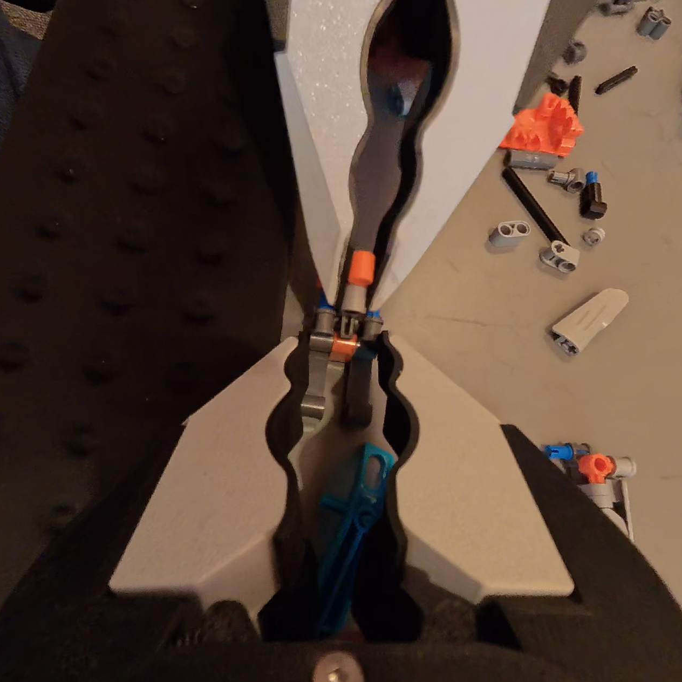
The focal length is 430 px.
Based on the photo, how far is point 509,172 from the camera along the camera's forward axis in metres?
0.206

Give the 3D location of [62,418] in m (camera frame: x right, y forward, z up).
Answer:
(-0.077, 0.120, -0.022)

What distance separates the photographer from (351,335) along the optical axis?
0.467 feet

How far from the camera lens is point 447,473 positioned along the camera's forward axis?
80 mm

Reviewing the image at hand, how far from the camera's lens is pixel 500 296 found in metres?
0.186

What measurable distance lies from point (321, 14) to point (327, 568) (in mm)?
145

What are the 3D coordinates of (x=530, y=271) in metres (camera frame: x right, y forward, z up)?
(0.084, 0.194, 0.030)

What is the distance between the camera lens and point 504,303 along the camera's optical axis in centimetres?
18.5

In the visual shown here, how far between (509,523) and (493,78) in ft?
0.356

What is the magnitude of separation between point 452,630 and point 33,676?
0.052 meters

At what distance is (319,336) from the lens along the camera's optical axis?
0.461ft

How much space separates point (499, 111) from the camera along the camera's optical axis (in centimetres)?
12.0

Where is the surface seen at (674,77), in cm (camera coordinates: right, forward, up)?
(18.9, 25.9, 14.7)

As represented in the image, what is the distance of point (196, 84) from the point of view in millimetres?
170

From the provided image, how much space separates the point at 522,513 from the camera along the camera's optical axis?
0.071 m

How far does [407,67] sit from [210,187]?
0.302 feet
